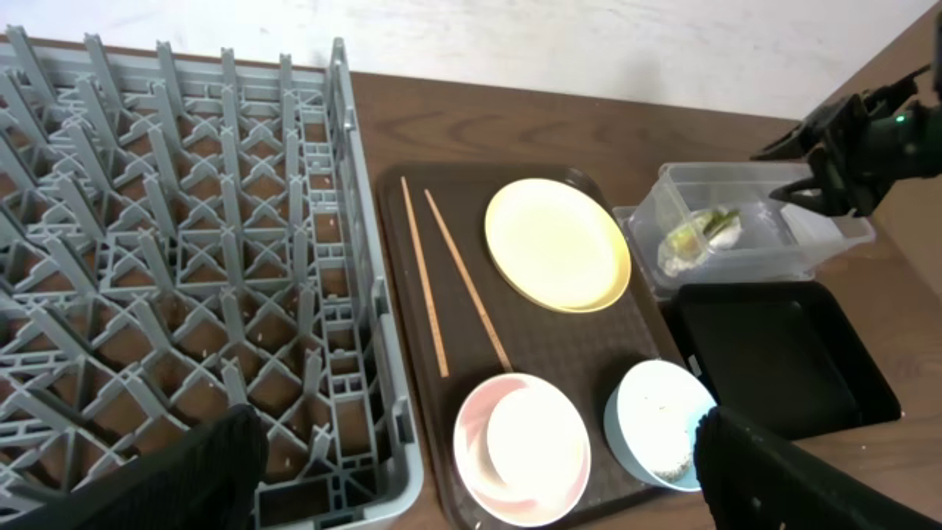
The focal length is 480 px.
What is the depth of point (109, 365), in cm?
36.8
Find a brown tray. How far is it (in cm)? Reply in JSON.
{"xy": [577, 351], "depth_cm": 51.0}
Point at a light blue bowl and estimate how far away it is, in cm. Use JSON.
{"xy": [655, 377], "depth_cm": 49.0}
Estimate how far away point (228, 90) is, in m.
0.479
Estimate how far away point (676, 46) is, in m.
0.739
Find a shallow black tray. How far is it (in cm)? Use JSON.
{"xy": [770, 345], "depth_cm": 60.5}
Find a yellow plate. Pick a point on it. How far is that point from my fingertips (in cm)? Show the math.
Where the fingertips would meet: at (469, 435), depth ≈ 9.5 cm
Yellow plate: at (557, 245), depth ≈ 57.7 cm
Forward = object depth − fingertip depth = 57.7 − 9.5 = 48.2 cm
Right of the fingertips ≈ 10.1 cm
Down from the fingertips ≈ -5.9 cm
Total distance = √(forward² + right² + down²) = √(48.2² + 10.1² + (-5.9)²) = 49.6 cm
